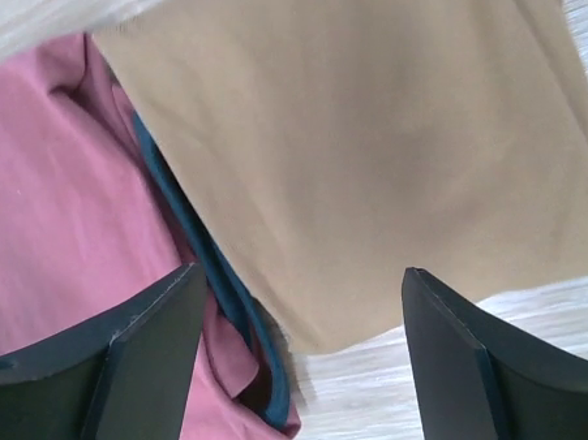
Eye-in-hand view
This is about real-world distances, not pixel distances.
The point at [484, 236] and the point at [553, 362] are 128 millimeters apart.
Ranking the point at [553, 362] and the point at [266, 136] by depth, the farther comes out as the point at [266, 136].
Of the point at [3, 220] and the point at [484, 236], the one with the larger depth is the point at [3, 220].
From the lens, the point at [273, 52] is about 208 millimeters away.
